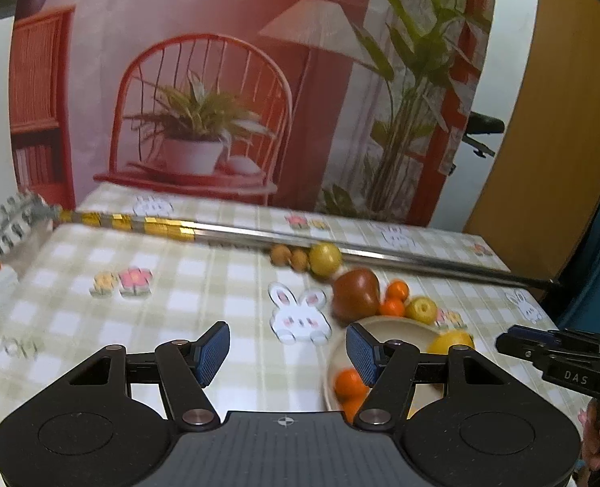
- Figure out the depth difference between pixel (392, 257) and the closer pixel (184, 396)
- Around 0.405 meters.
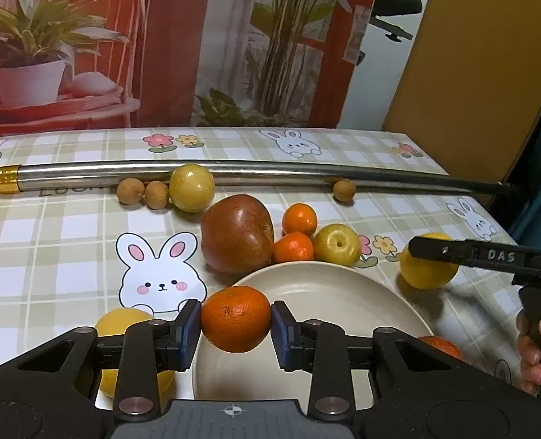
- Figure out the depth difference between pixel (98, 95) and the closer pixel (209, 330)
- Around 0.407 meters.
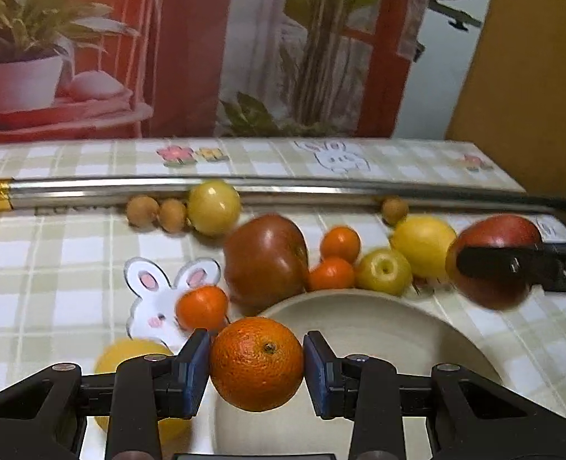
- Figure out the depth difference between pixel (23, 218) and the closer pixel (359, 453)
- Around 0.261 meters.
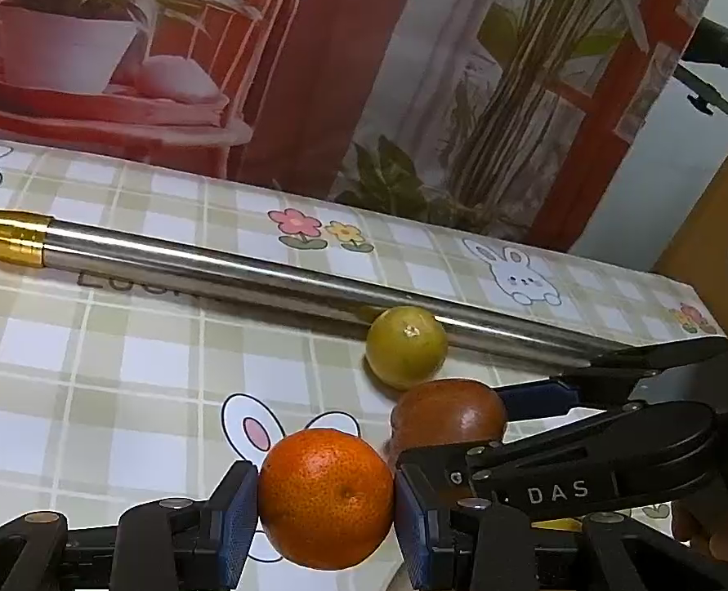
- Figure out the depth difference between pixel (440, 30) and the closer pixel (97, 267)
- Around 0.302 meters.
